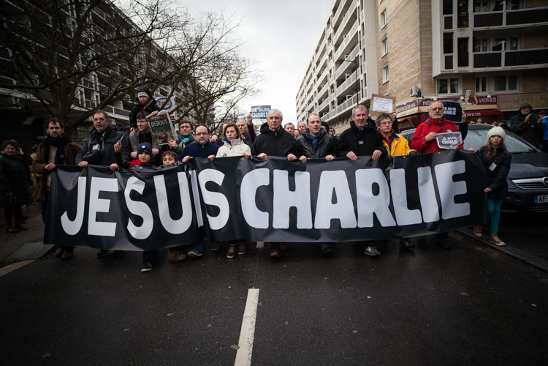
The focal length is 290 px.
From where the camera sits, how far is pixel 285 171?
4379 mm

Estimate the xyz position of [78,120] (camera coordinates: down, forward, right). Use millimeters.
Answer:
(-2606, 12047, -8153)

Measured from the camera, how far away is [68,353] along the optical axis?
239 centimetres

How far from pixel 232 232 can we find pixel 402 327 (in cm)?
258

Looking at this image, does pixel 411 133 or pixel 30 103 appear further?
pixel 30 103

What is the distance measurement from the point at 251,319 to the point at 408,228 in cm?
270

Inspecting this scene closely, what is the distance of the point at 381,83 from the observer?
1184 inches

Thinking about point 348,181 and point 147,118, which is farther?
point 147,118

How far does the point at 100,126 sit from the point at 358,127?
4.22 meters

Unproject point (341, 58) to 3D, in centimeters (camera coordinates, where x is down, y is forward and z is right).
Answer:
(-1853, 4297, 1006)

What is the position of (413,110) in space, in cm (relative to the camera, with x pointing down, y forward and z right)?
(-549, 2180, 1056)

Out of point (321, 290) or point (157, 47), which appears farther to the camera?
point (157, 47)

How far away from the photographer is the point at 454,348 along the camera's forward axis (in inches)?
87.4

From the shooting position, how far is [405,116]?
78.3 feet

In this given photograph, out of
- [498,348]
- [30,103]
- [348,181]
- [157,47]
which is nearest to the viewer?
[498,348]

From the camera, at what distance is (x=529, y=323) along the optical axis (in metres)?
2.48

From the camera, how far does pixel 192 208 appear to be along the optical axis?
436 centimetres

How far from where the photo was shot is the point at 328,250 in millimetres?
4215

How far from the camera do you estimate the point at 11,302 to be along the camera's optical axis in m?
3.38

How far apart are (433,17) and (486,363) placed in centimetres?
2603

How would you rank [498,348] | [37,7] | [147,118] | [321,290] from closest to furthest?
[498,348]
[321,290]
[147,118]
[37,7]

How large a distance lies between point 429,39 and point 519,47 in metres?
7.68

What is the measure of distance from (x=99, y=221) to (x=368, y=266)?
403 cm
